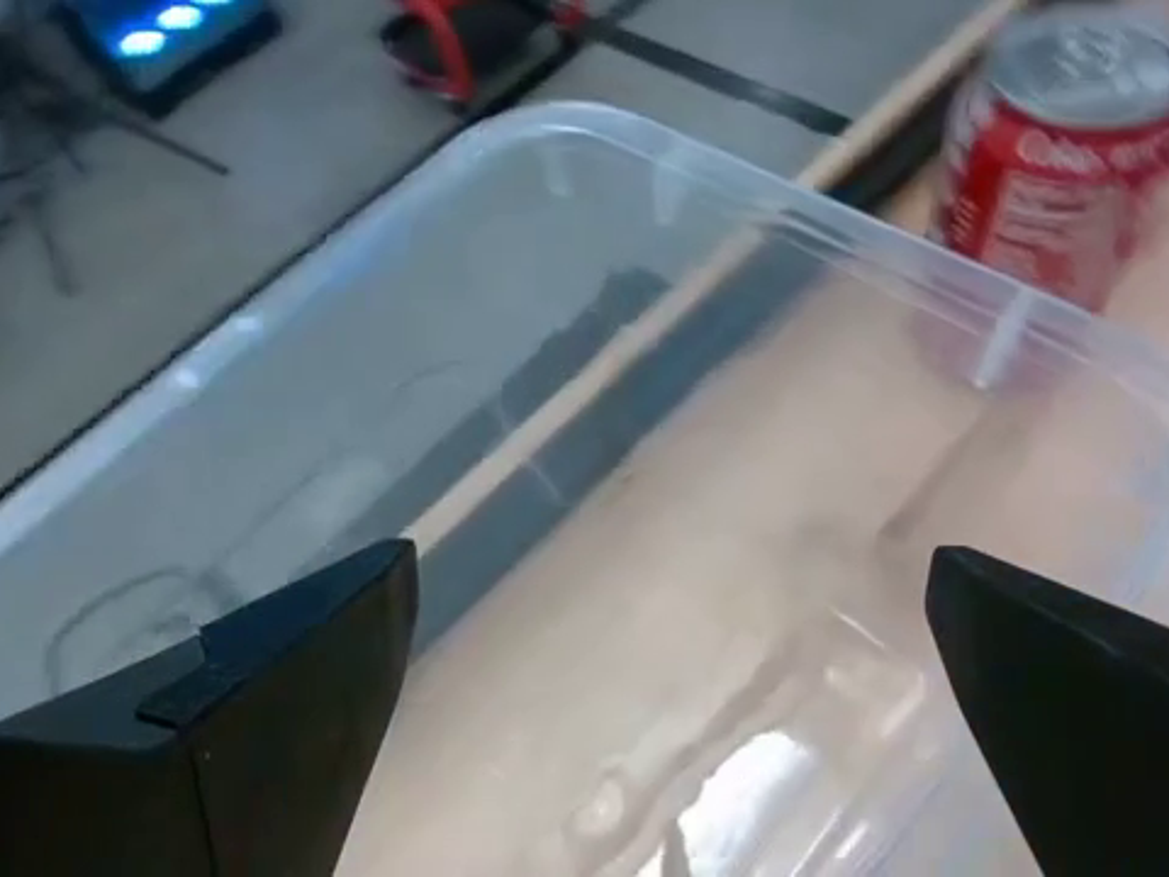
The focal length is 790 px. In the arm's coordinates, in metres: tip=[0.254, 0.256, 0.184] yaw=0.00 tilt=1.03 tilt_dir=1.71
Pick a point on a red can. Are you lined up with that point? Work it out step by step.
Red can: at (1072, 113)
Going straight down, the gripper lands at: (763, 843)
Error right in the picture ≈ 0.108 m
Error up in the picture ≈ 0.147 m
Picture right, in the arm's axes = (cos(yaw), sin(yaw)) = (cos(0.00), sin(0.00)) = (1.000, 0.000)
Picture up, in the arm's axes = (-sin(yaw), cos(yaw)) = (0.000, 1.000)
Move = error right * picture right + error up * picture up = 0.108 * (1.000, 0.000) + 0.147 * (0.000, 1.000) = (0.108, 0.147) m
Target = tip + move = (0.254, 0.256) + (0.108, 0.147) = (0.362, 0.403) m
Distance to move = sqrt(0.108^2 + 0.147^2) = 0.182 m
Lined up (within 0.02 m)? 0.182 >= 0.02, so no
